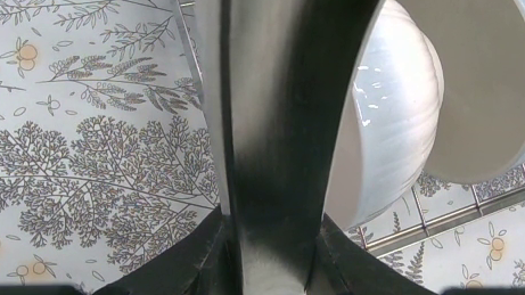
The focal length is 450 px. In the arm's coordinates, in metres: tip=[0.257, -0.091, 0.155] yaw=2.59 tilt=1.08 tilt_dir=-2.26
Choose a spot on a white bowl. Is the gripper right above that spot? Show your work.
White bowl: pixel (494, 11)
Where the gripper would land: (270, 211)
Error right in the picture ≈ 0.088 m
Error up in the picture ≈ 0.079 m
Picture right, in the arm's axes = (cos(yaw), sin(yaw)) = (cos(2.59), sin(2.59)) = (-0.852, 0.524)
Picture up, in the arm's axes = (-sin(yaw), cos(yaw)) = (-0.524, -0.852)
Move = error right * picture right + error up * picture up = 0.088 * (-0.852, 0.524) + 0.079 * (-0.524, -0.852) = (-0.116, -0.021) m
New position = tip + move = (0.257, -0.091) + (-0.116, -0.021) = (0.141, -0.112) m
Length of the move = sqrt((-0.116)^2 + (-0.021)^2) = 0.118 m
Lined up (within 0.02 m)? 0.118 >= 0.02, so no
